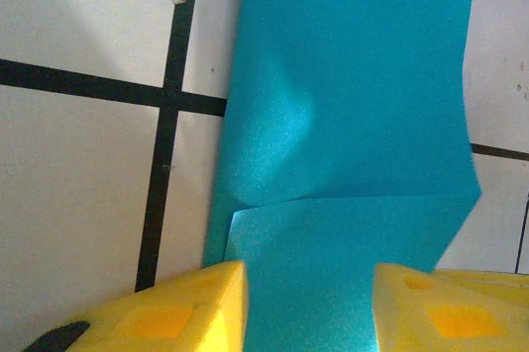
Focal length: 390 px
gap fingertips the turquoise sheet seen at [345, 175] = 33 millimetres.
